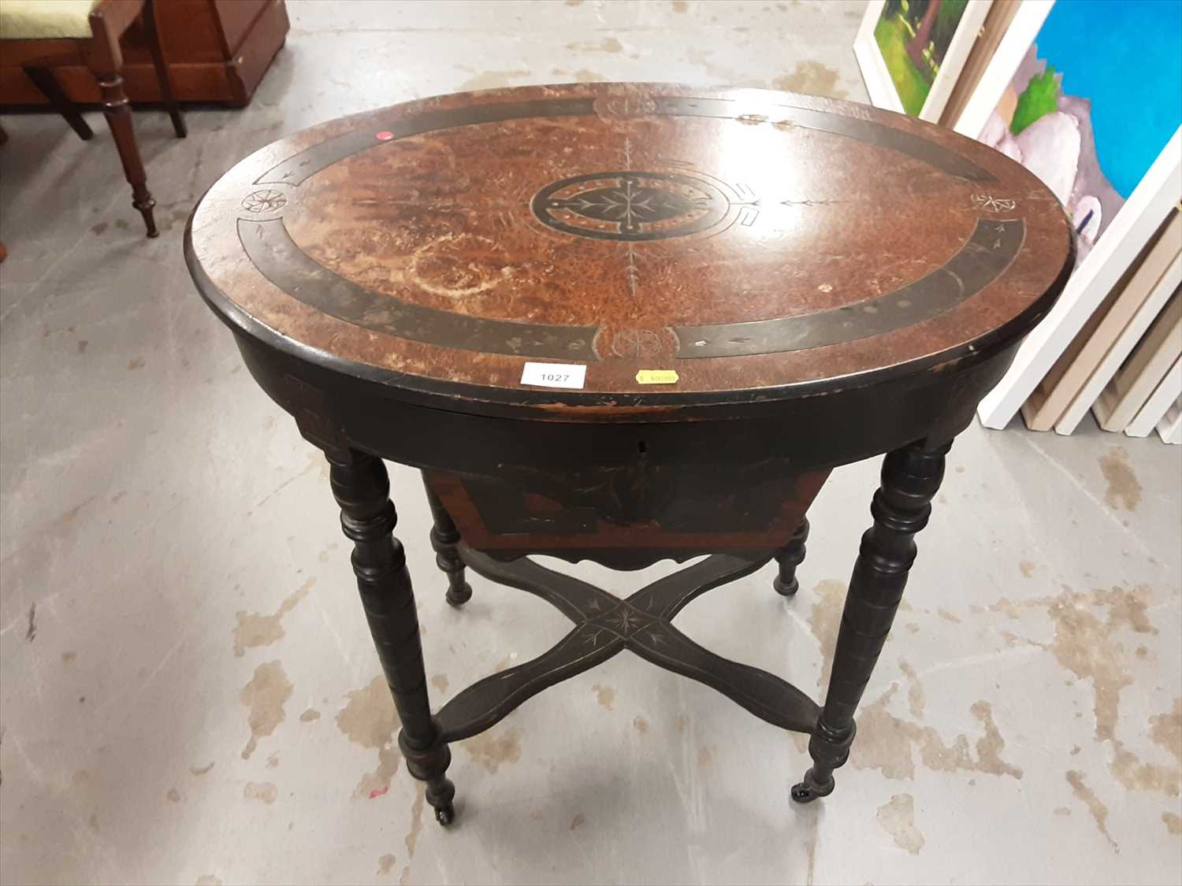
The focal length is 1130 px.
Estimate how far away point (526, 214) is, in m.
0.962
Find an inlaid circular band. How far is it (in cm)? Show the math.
Pixel: (622, 221)
Edges: (238, 227), (1018, 239)
Size in the image = sqrt((1018 - 238)^2 + (239 - 227)^2) = 780 px
Physical size ≈ 62.0 cm
Depth = focal length * physical size / size in the image = 1130 * 62.0 / 780 = 89.8 cm
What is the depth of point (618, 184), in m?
1.014
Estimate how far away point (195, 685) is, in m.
1.346
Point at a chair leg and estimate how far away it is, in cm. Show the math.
Pixel: (127, 144)
Edges: (105, 71), (154, 236)
Size in the image = sqrt((154 - 105)^2 + (236 - 71)^2) = 172 px
Physical size ≈ 31.0 cm
Depth = focal length * physical size / size in the image = 1130 * 31.0 / 172 = 203.7 cm
